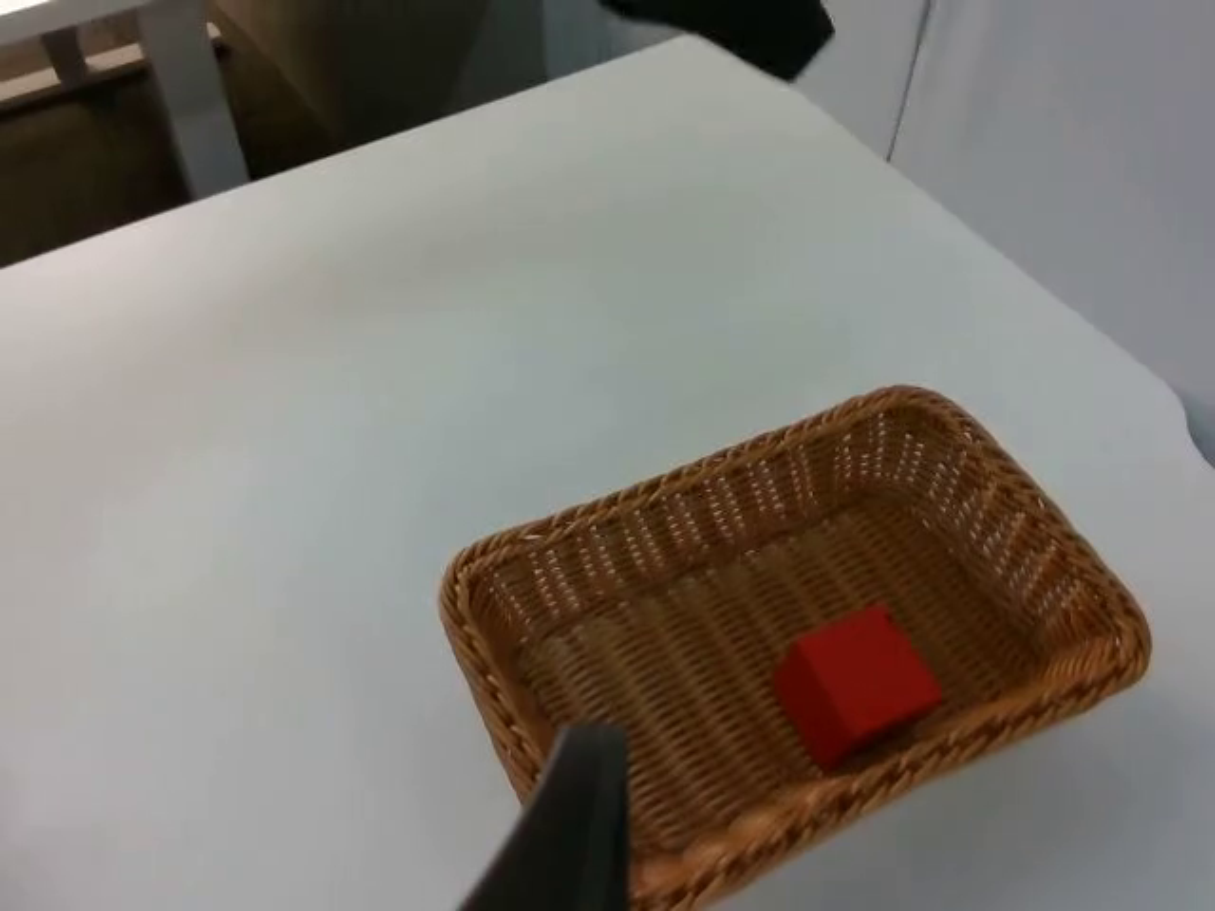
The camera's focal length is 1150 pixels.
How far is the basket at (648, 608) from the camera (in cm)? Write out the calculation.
Real span ≈ 18.6 cm
Opposite edges: (704, 459), (880, 804)
Span in the image = √((880 − 704)² + (804 − 459)²) = 387 px
Distance from the camera = focal length × real span / span in the image = 1150 × 18.6 / 387 = 55.3 cm
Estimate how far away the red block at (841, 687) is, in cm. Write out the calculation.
Real span ≈ 6.5 cm
Opposite edges: (790, 717), (912, 647)
Span in the image = √((912 − 790)² + (717 − 647)²) = 141 px
Distance from the camera = focal length × real span / span in the image = 1150 × 6.5 / 141 = 53.0 cm
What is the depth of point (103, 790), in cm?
53.5
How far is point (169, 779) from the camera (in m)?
0.54
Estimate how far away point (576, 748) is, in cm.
10.7
